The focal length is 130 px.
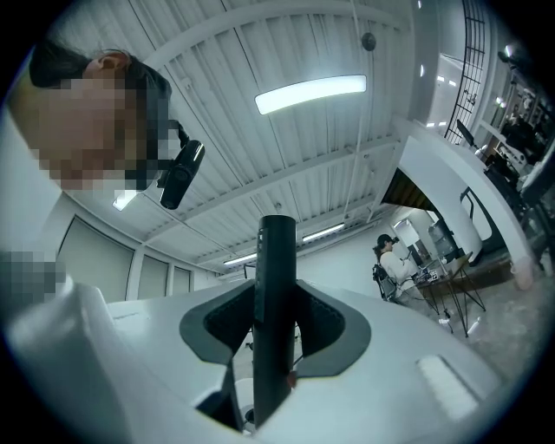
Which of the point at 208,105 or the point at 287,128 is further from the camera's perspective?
the point at 287,128

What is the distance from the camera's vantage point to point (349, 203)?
10.391 feet

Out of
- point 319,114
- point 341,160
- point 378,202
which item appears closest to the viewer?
point 319,114

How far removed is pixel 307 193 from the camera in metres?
2.532

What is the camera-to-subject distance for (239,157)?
5.402 ft

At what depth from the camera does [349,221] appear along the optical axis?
382.5 cm

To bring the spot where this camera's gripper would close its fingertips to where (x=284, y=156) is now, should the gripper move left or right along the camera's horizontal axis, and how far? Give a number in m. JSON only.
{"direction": "right", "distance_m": 0.090}

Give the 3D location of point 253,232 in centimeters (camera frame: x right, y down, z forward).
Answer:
(-60.5, 38.0, 319.2)

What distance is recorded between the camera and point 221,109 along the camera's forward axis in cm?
112.4

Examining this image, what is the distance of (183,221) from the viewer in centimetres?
204.4

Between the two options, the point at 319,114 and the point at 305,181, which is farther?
the point at 305,181

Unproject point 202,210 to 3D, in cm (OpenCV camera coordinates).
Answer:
(-126.3, -11.9, 201.9)

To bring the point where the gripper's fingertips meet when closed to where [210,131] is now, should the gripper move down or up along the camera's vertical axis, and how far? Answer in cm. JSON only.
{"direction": "up", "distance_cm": 104.7}

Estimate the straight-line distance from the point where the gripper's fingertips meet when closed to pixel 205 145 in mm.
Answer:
1825

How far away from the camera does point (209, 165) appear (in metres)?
1.611

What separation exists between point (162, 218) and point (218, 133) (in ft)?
6.586

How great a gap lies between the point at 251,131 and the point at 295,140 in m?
0.587

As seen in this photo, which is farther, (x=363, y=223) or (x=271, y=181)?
(x=363, y=223)

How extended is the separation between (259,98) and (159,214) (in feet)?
8.316

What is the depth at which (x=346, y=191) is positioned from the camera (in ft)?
8.994

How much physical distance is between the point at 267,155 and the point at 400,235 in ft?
16.437

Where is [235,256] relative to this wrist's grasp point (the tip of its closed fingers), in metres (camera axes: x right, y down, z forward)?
(-1.273, 1.111, 3.642)

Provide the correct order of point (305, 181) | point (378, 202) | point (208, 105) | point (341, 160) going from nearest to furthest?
point (208, 105) → point (341, 160) → point (305, 181) → point (378, 202)

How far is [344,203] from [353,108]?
7.209 ft

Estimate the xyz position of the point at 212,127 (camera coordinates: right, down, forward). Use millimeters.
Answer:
(-749, -1038, 1245)

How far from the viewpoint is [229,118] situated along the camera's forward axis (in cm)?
122.6

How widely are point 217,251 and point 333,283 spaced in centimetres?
361.7
